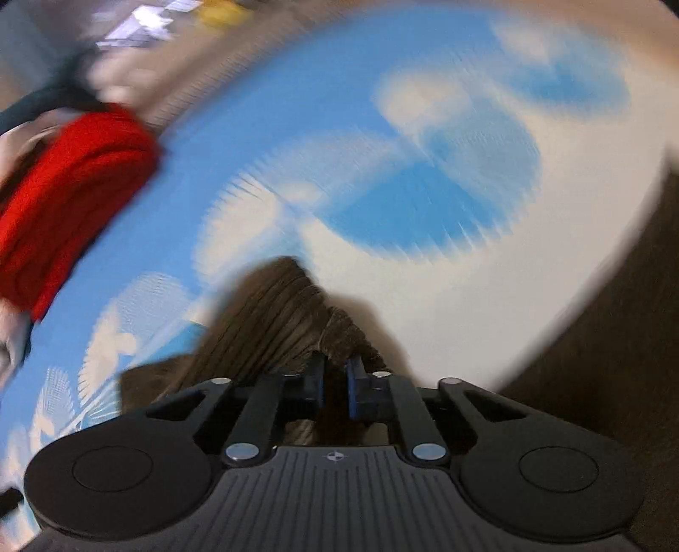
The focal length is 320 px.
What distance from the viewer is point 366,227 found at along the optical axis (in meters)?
0.303

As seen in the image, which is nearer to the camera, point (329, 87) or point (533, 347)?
point (533, 347)

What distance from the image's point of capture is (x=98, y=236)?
62.2 centimetres

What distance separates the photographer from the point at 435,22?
53.2 centimetres

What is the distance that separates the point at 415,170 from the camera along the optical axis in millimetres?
317

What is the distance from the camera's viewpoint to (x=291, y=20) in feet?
2.906

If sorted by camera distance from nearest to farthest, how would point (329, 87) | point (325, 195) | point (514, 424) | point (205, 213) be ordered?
1. point (514, 424)
2. point (325, 195)
3. point (205, 213)
4. point (329, 87)

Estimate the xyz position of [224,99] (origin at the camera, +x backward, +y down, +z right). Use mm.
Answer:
(-732, -519, -310)

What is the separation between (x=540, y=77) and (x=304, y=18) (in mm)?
1020

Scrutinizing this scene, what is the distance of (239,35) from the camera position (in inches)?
33.37

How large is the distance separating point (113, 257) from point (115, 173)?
0.634 feet

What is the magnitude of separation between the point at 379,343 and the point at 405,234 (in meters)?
0.104

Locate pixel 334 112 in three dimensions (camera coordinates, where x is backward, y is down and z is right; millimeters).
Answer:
(-450, -276, -3)

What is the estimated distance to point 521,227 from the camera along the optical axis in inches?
9.32

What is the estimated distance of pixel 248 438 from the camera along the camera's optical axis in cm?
6.1

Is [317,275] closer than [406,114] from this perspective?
Yes

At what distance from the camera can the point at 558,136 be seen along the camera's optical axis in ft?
0.868

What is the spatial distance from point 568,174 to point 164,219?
0.592 meters

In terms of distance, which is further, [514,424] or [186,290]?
[186,290]

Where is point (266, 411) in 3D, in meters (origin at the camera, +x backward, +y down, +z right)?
(-0.073, 0.031, -0.017)

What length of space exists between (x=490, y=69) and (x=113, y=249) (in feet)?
2.570

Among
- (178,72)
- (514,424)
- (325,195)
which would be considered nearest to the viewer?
(514,424)

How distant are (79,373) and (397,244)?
1.762 ft
